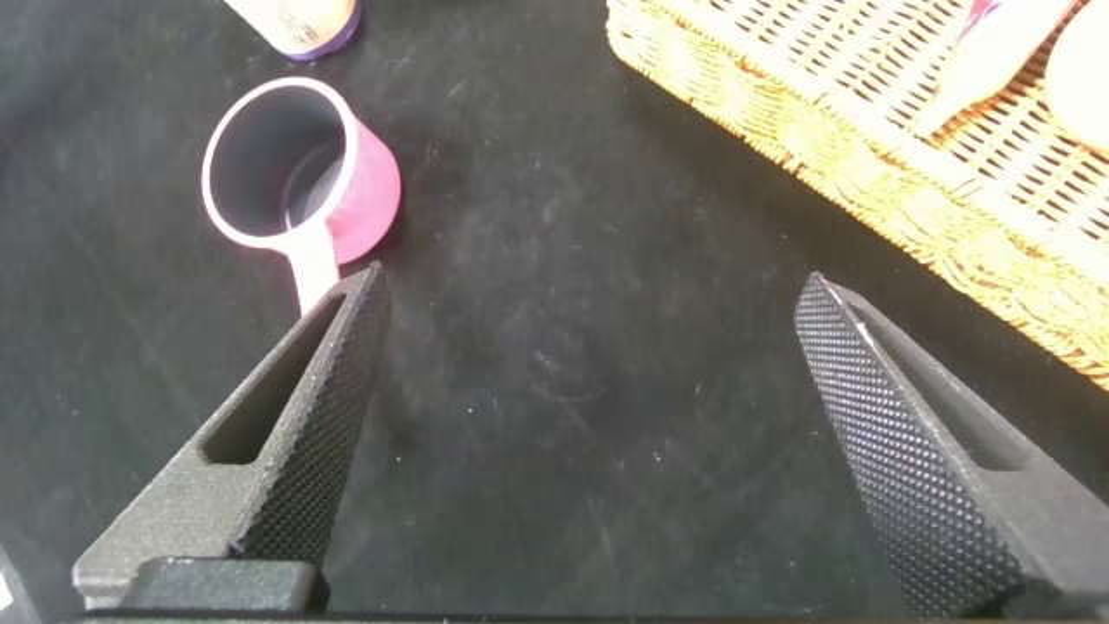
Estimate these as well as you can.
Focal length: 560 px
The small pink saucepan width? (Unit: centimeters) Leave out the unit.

9.7

